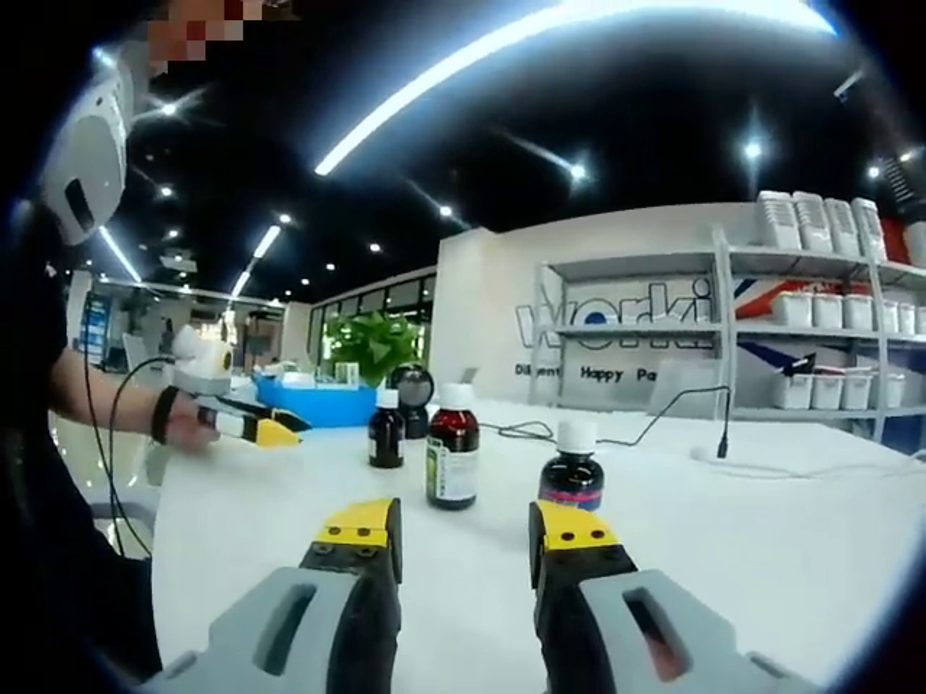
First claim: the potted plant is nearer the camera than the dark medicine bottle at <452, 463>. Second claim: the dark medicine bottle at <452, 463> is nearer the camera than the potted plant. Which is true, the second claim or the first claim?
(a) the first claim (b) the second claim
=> (b)
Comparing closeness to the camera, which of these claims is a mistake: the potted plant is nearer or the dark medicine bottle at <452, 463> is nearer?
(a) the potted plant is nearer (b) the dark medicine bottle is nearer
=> (a)
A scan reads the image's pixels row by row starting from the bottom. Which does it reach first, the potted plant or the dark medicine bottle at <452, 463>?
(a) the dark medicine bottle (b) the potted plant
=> (a)
